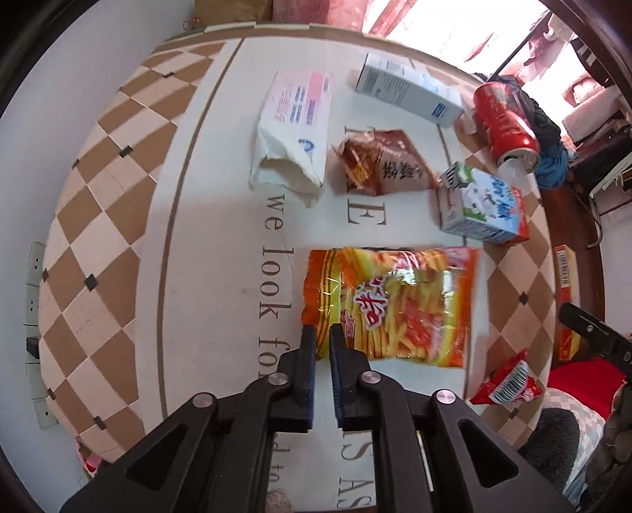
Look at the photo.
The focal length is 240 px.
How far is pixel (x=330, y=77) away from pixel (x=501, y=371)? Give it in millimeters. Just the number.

260

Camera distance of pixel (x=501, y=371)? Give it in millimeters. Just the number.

130

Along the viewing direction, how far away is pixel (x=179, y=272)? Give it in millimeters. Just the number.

141

